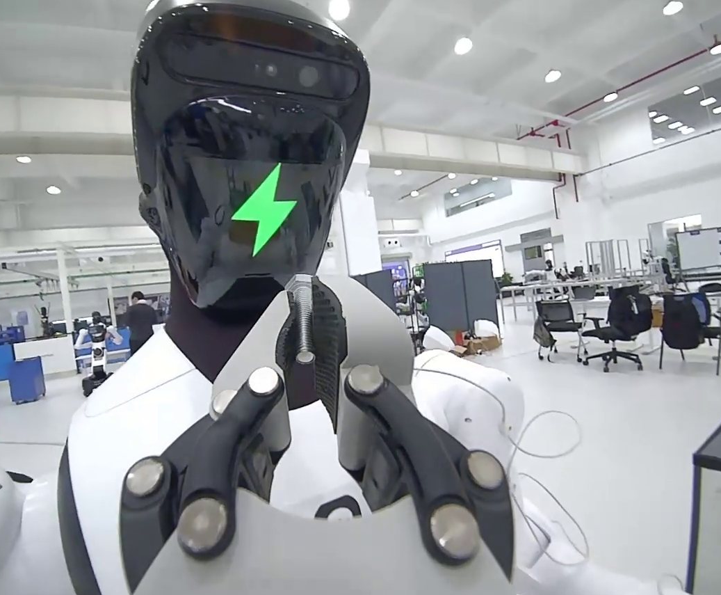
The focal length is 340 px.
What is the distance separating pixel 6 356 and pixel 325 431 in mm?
6129

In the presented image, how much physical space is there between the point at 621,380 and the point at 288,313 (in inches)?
139.86

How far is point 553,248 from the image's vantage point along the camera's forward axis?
615.9 centimetres

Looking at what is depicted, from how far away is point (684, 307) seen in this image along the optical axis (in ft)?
8.544

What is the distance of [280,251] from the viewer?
26.1cm

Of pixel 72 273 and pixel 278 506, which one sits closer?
pixel 278 506

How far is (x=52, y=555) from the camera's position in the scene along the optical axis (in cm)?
18.8

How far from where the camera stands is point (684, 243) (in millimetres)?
3956

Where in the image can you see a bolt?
[303,322]

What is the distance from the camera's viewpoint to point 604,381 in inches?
113.43

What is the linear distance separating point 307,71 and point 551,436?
8.656 feet

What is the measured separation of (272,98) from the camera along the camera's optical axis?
20.5 cm

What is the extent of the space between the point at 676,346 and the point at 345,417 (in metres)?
3.529

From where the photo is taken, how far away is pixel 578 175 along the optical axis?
20.787 feet

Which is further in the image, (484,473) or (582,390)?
(582,390)

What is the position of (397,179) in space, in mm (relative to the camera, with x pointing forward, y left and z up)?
(6154, -601, 2131)

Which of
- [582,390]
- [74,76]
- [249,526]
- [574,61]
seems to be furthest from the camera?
[574,61]

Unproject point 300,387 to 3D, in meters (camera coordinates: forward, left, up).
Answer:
(0.247, 0.048, -0.068)
